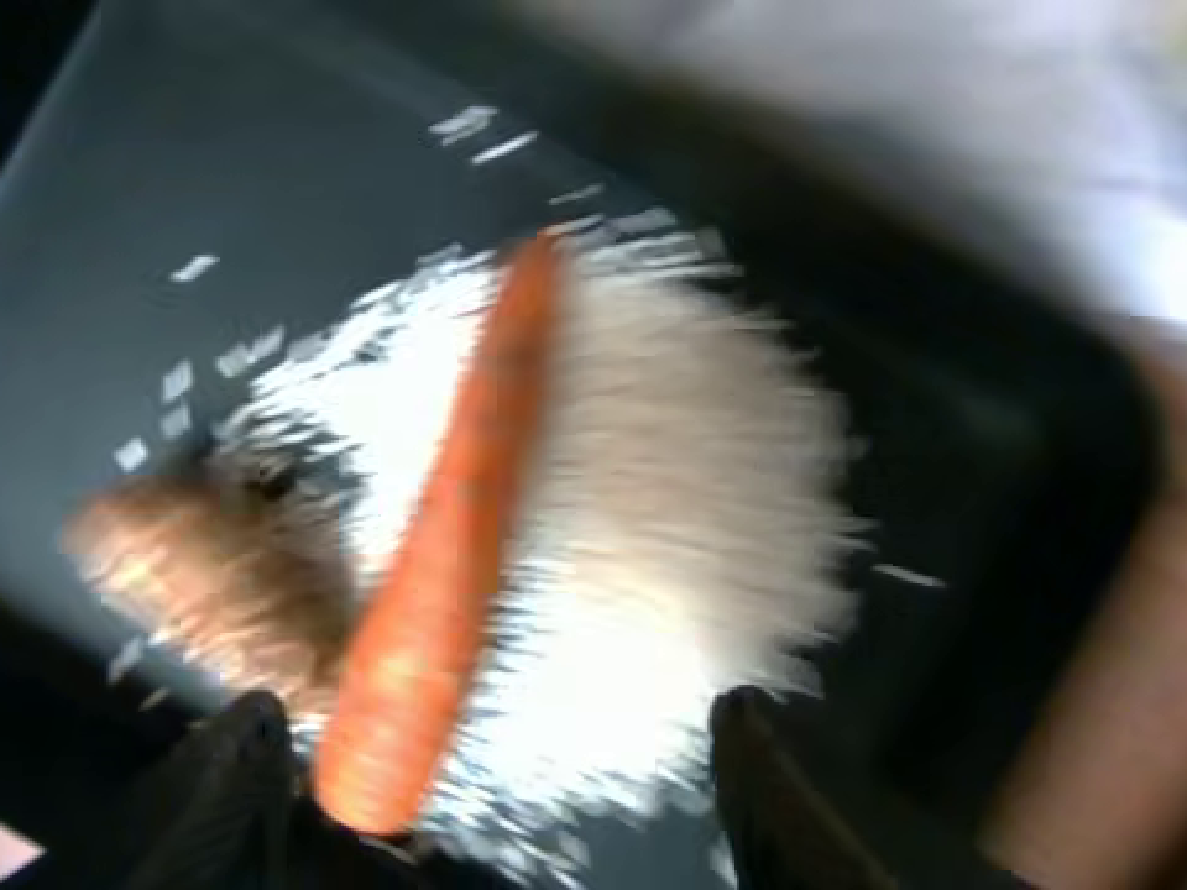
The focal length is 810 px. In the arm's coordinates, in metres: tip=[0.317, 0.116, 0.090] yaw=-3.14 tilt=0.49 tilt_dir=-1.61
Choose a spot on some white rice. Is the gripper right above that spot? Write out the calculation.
White rice: pixel (681, 569)
Spot straight below the gripper: (489, 619)
Error right in the image ≈ 0.046 m
Error up in the image ≈ 0.009 m
Image right, in the arm's axes = (cos(yaw), sin(yaw)) = (cos(-3.14), sin(-3.14)) = (-1.000, -0.002)
Image up, in the arm's axes = (-sin(yaw), cos(yaw)) = (0.002, -1.000)
Move = error right · image right + error up · image up = 0.046 · (-1.000, -0.002) + 0.009 · (0.002, -1.000) = (-0.046, -0.009) m
Target = tip + move = (0.317, 0.116) + (-0.046, -0.009) = (0.271, 0.107) m
Distance to move = √((-0.046)² + (-0.009)²) = 0.047 m
Lined up (within 0.02 m)? 0.047 ≥ 0.02, so no
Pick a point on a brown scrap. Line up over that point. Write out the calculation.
Brown scrap: pixel (201, 574)
Spot straight below the gripper: (489, 619)
Error right in the image ≈ -0.065 m
Error up in the image ≈ 0.007 m
Image right, in the arm's axes = (cos(yaw), sin(yaw)) = (cos(-3.14), sin(-3.14)) = (-1.000, -0.002)
Image up, in the arm's axes = (-sin(yaw), cos(yaw)) = (0.002, -1.000)
Move = error right · image right + error up · image up = -0.065 · (-1.000, -0.002) + 0.007 · (0.002, -1.000) = (0.065, -0.007) m
Target = tip + move = (0.317, 0.116) + (0.065, -0.007) = (0.382, 0.109) m
Distance to move = √(0.065² + (-0.007)²) = 0.065 m
Lined up before moving (within 0.02 m)? 0.065 ≥ 0.02, so no
